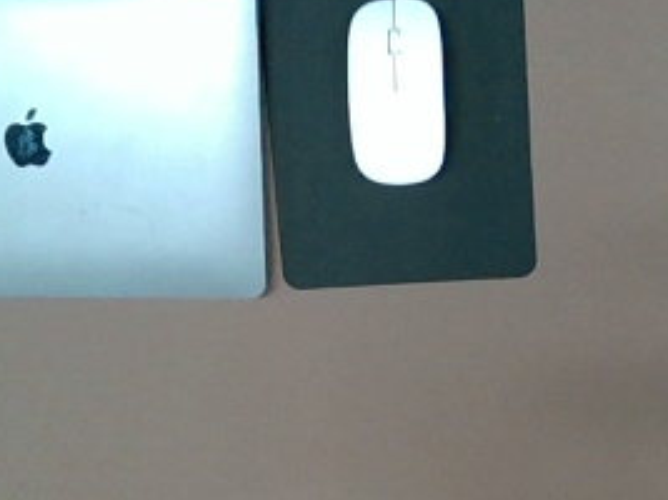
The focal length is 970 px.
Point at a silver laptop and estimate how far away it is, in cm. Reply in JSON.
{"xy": [23, 126], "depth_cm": 61.3}
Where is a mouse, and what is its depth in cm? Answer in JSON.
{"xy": [396, 43], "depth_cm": 59.4}
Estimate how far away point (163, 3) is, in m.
0.594
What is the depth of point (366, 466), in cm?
65.0
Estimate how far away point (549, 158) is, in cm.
61.1
